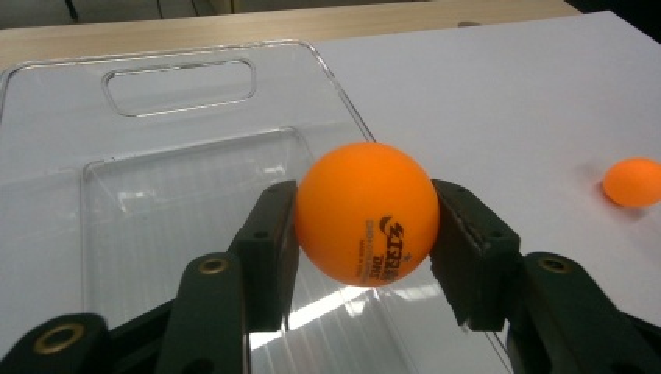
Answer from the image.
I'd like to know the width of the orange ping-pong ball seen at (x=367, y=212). approx. 1.4 inches
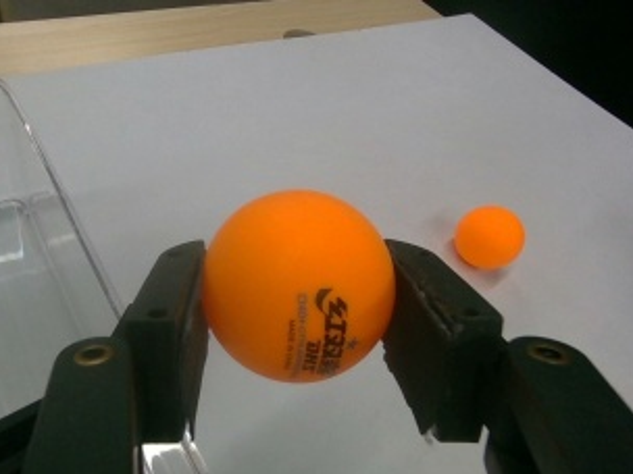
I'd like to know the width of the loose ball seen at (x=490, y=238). approx. 1.6 inches
